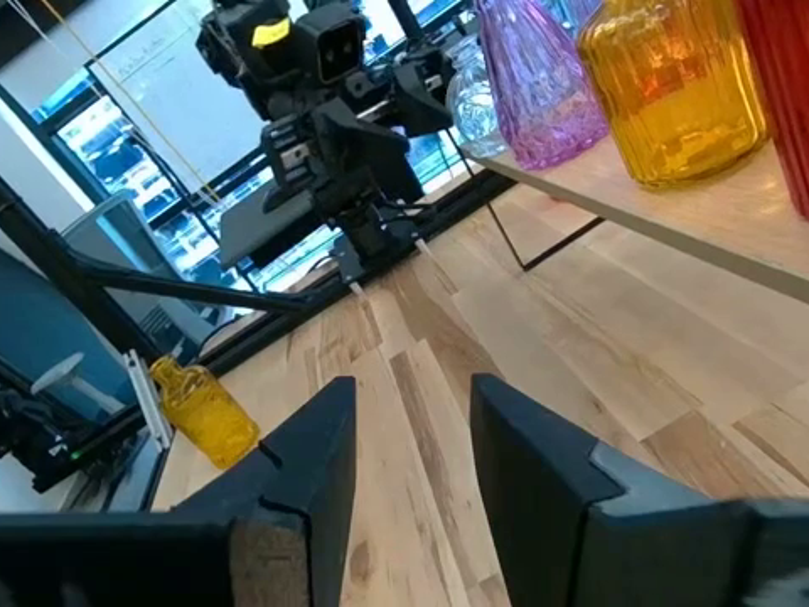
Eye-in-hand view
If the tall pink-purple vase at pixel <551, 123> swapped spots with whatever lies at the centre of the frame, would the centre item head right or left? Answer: right
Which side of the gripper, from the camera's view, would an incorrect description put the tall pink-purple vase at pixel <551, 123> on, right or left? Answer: left
